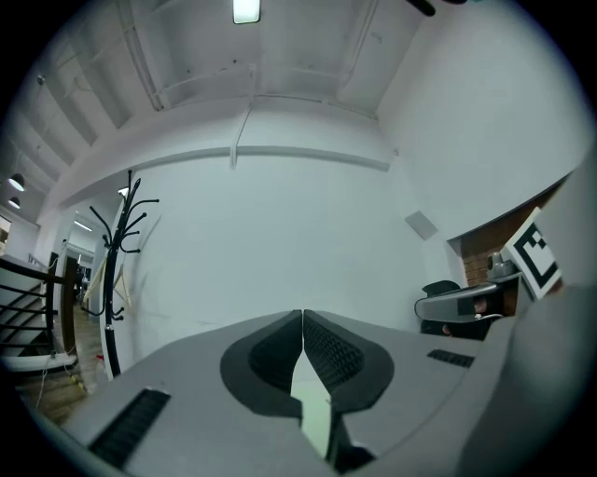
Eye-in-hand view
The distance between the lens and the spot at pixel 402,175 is 103.3 cm.
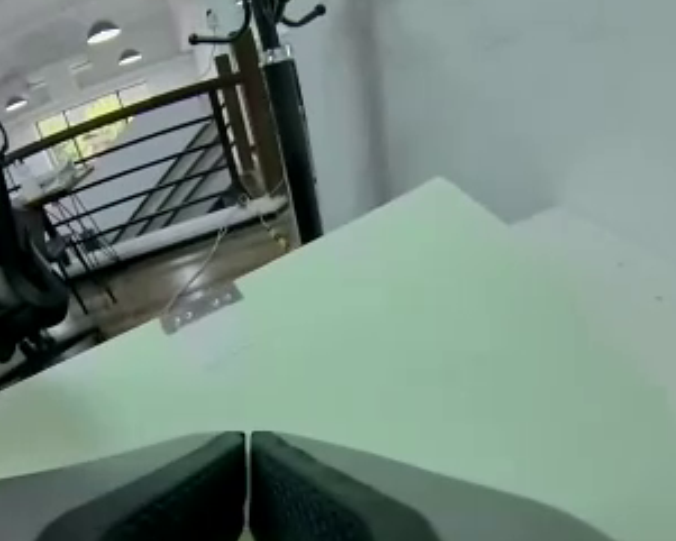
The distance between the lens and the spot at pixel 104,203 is 212.1 cm.
